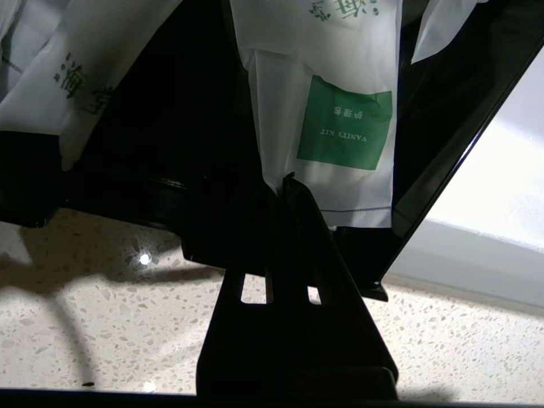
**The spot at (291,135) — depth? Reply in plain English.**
Somewhere near 13.3 cm.

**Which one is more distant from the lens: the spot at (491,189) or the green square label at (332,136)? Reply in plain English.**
The spot at (491,189) is deeper.

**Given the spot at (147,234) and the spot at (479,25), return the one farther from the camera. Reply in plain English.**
the spot at (147,234)

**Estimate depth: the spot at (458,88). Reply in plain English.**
Looks like 13.9 cm.

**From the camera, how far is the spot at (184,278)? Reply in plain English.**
Depth: 18.8 cm.

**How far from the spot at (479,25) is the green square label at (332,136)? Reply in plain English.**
approx 6.5 cm

